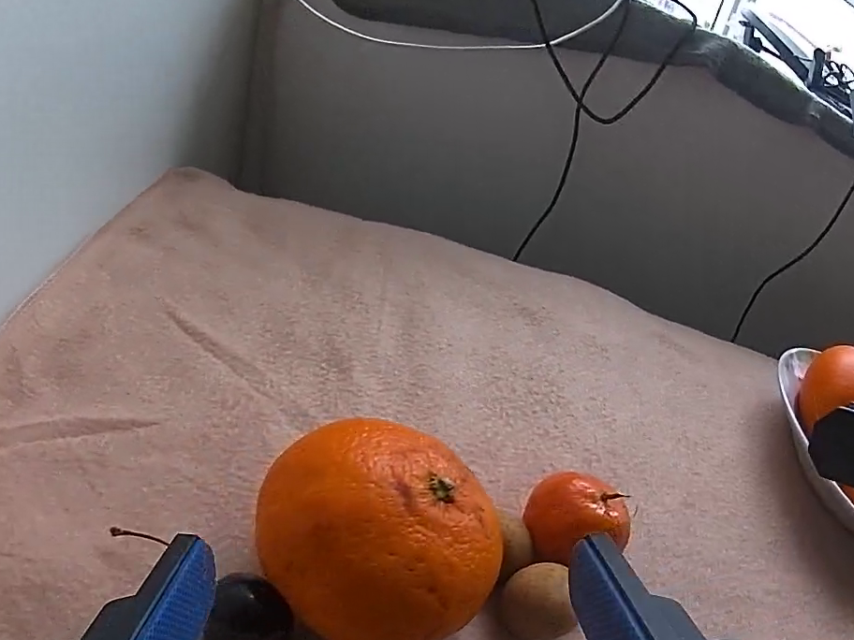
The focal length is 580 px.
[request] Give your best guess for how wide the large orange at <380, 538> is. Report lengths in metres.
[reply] 0.063 metres wide.
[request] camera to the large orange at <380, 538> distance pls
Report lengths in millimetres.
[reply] Approximately 138 millimetres.
